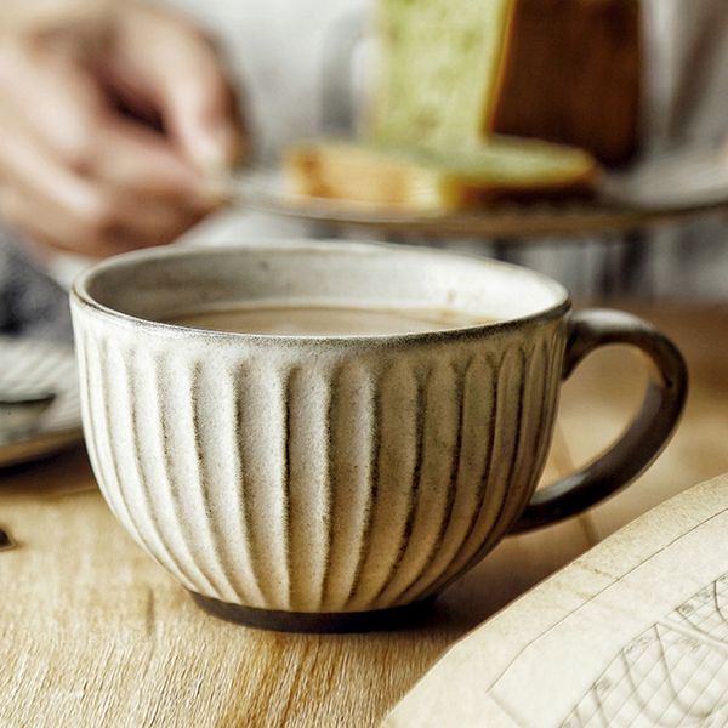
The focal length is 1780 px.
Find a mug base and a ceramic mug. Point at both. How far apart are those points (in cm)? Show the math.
Mug base: pixel (318, 618), depth ≈ 38.8 cm
Ceramic mug: pixel (339, 421), depth ≈ 35.3 cm
Offset across the image ≈ 4.4 cm
Depth offset = 38.8 − 35.3 = 3.5 cm
Straight-line distance = √(offset across the image² + depth offset²) = √(4.4² + 3.5²) = 5.6 cm
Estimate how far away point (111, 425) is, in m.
0.370
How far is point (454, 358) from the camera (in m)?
0.356
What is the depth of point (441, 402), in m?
0.358
